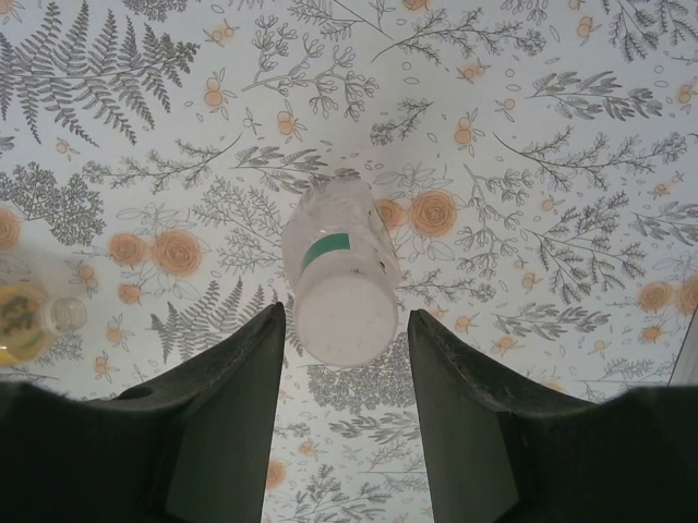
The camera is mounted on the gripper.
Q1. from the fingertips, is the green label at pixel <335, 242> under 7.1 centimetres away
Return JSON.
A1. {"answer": true}

